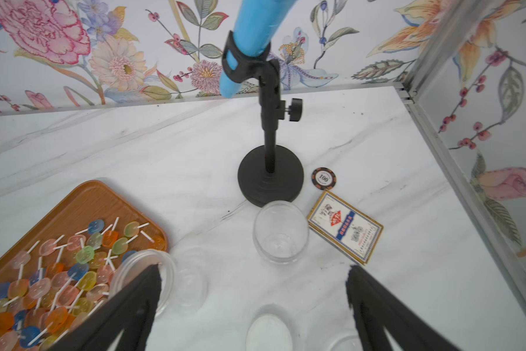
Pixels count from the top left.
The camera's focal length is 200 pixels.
### Camera view: the black stand @ [270, 169] left or right of the gripper?
[a] left [b] right
b

### closest to fingertips? the orange-brown tray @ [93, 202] / the poker chip
[a] the orange-brown tray [b] the poker chip
b

### Tell me how much farther the gripper must advance to line up with the black stand @ [270, 169].
[a] 2.5 centimetres [b] 21.6 centimetres [c] 5.2 centimetres [d] 10.6 centimetres
b

